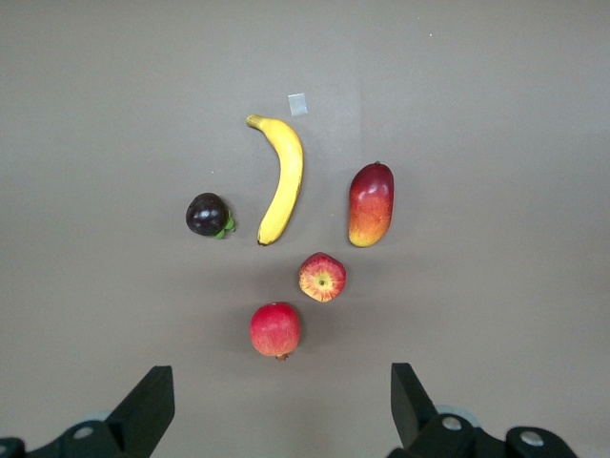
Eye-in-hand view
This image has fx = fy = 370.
- How far from the camera would you say the point at column 203, row 251 is (cm)?
- Somewhere near 57.9 cm.
- Say the depth of the point at column 545, row 29. (Unit: cm)
- Estimated at 52.5 cm.
- What distance separates the point at column 193, row 16 from the point at column 305, row 299 (cm)?
- It comes to 45.0 cm.
- From this vantage point, how far off is the point at column 305, row 299 (cm)?
- Around 59.0 cm.
- I'd like the distance from the camera to the point at column 486, row 336. (Unit: cm)
- 59.6 cm or so.
